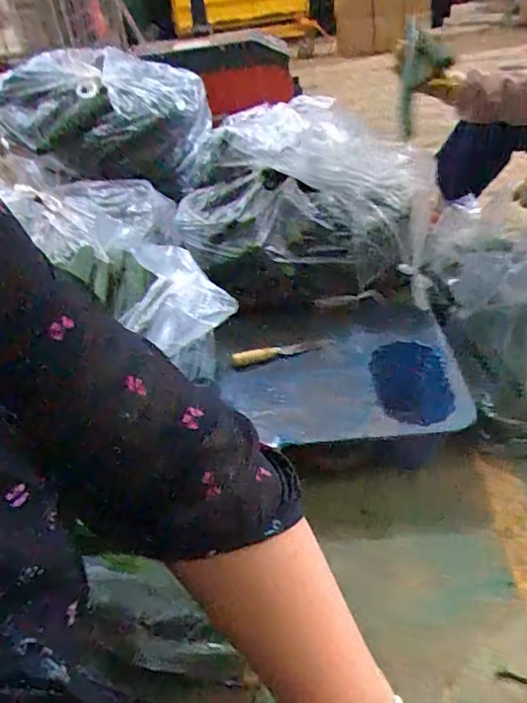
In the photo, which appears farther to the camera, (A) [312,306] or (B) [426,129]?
(B) [426,129]

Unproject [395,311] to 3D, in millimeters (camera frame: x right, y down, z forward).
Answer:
(254, -77, 1041)

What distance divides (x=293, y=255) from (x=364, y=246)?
0.14 m

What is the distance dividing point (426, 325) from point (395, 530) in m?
0.39

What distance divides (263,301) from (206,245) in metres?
0.16

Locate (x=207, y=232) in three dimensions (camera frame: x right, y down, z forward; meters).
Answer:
(-0.108, -0.231, 1.062)

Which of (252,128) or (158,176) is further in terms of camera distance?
(158,176)

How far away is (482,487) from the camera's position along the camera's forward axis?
35.50 inches

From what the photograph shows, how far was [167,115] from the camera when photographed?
1216 millimetres

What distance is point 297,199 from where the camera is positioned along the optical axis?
41.12 inches

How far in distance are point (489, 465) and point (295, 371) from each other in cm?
37.4

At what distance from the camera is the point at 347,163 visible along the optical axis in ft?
3.38

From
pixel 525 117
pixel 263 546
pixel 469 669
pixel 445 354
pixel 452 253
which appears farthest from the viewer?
pixel 452 253

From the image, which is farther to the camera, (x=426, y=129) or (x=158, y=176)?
(x=426, y=129)

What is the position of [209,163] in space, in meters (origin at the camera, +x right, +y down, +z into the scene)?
(-0.107, -0.373, 1.088)

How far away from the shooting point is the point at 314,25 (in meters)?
2.56

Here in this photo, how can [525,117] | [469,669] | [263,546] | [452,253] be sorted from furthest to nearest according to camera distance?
1. [452,253]
2. [525,117]
3. [469,669]
4. [263,546]

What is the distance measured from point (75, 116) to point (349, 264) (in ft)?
2.39

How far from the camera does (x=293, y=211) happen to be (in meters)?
1.05

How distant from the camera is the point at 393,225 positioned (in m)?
1.03

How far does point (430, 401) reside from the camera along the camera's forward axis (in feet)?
3.04

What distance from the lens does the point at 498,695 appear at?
0.66 meters

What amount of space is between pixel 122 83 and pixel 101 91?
50 millimetres
